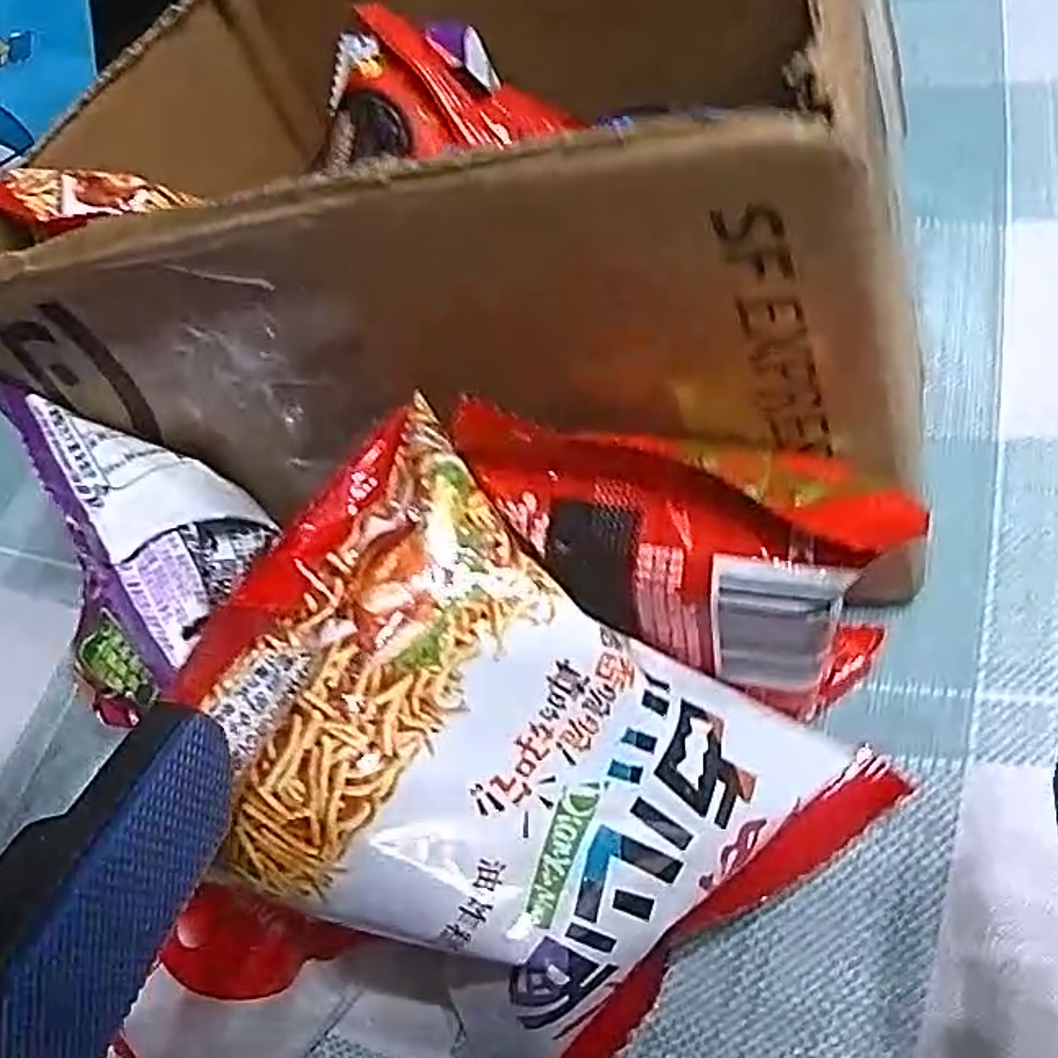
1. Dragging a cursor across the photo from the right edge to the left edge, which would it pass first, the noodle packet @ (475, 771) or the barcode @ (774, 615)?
the barcode
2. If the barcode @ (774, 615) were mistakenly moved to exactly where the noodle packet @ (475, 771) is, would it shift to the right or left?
left
